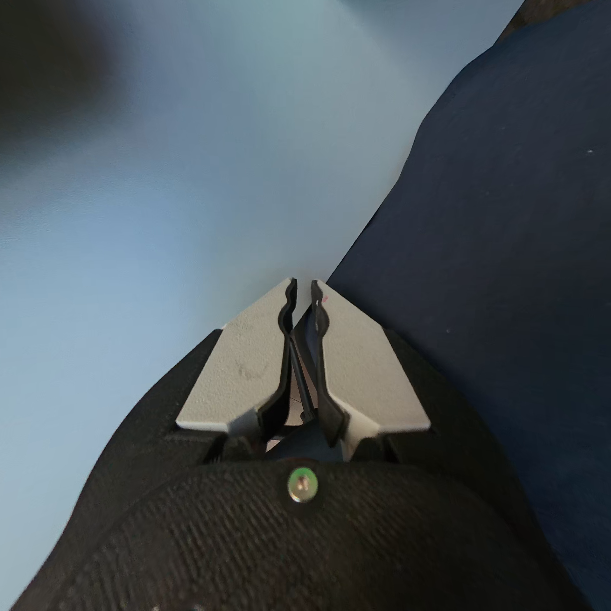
range to point column 0, row 319: 12 cm.
sensor-to-point column 395, row 454 distance: 6 cm.
depth of point column 125, row 73: 12 cm.
point column 4, row 597 distance from viewpoint: 15 cm.
